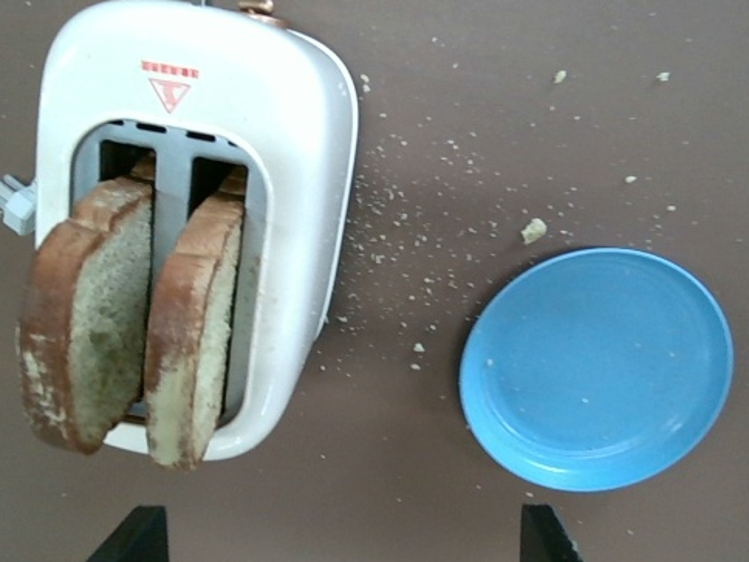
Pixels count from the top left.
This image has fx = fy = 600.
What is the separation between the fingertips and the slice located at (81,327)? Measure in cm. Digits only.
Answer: 13.1
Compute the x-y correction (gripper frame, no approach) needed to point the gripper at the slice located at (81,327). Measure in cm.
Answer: left 10.5, then up 4.3
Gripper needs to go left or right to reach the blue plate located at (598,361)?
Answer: right
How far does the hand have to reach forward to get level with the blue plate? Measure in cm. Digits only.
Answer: 29.3
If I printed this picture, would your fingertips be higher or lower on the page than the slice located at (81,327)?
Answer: lower
